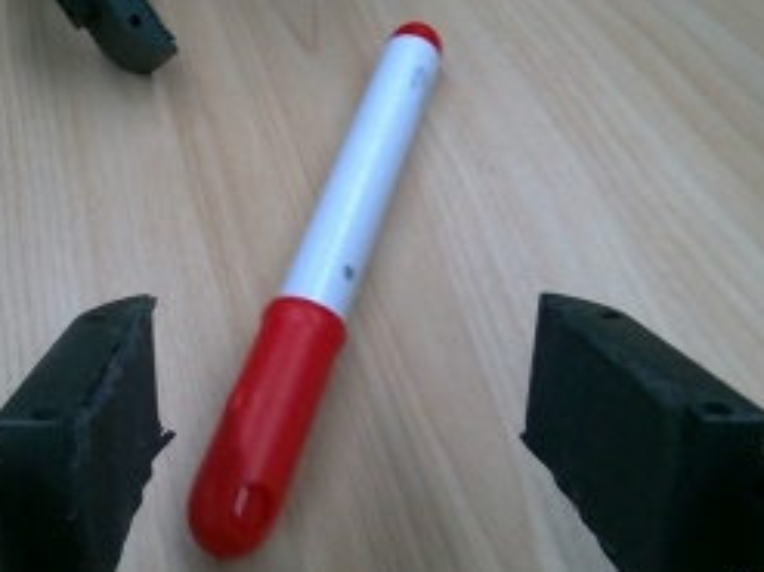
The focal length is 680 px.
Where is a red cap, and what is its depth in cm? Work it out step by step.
Location: (245, 474)
Edge pixels: (214, 551), (317, 303)
Apparent size = sqrt((317 - 214)^2 + (551 - 303)^2) = 269 px
True size ≈ 4.8 cm
Distance = focal length * true size / apparent size = 680 * 4.8 / 269 = 12.1 cm
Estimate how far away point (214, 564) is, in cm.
12.0
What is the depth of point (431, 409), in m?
0.134
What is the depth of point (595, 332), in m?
0.084
